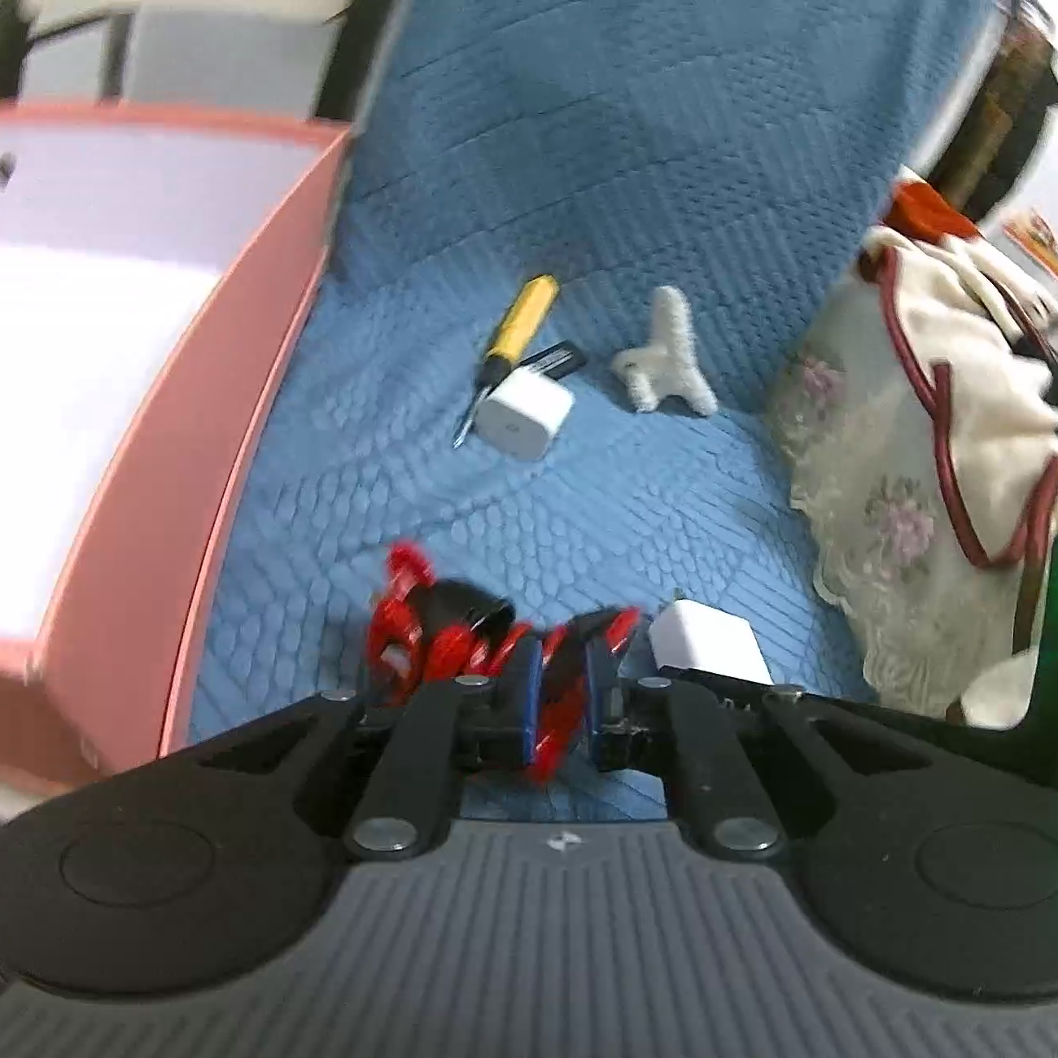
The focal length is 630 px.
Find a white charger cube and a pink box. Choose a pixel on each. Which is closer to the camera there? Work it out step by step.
White charger cube: at (525, 409), depth: about 35.5 cm
Pink box: at (118, 269), depth: about 31.2 cm
Comparison: 31.2 < 35.5
Answer: pink box
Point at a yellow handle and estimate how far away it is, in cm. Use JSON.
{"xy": [529, 310], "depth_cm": 40.6}
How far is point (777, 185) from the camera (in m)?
0.364
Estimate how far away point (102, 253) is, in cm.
30.0
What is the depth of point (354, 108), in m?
0.298
